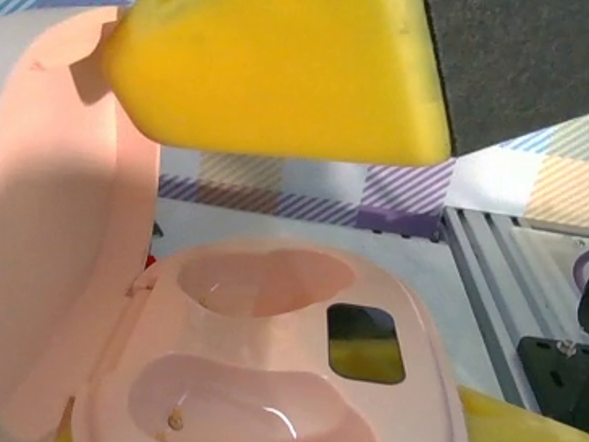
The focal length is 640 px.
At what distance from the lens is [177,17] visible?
0.065 m

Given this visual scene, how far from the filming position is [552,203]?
68.5 cm

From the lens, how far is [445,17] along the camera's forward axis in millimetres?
64

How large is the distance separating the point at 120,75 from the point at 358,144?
0.094ft

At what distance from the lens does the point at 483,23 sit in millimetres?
67

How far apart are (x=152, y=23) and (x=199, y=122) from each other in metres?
0.013

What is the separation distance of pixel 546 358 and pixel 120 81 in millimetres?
468

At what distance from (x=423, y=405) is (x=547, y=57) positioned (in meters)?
0.043

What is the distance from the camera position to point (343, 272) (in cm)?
8.9

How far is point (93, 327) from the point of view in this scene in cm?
7.9

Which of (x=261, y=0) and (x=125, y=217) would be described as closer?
(x=261, y=0)

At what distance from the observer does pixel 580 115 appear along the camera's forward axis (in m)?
0.085

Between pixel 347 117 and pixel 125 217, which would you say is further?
pixel 125 217

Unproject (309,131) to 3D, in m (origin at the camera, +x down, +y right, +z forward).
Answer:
(-0.010, 0.002, 0.073)

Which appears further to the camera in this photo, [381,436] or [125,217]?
[125,217]

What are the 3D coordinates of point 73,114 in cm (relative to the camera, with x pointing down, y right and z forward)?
(-1.3, -2.7, 7.7)

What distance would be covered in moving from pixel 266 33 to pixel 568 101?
0.042 metres

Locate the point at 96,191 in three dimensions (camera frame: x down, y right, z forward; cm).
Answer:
(-0.4, -2.8, 8.7)

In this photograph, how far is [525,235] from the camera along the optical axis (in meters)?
0.657

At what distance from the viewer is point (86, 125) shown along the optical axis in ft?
0.267
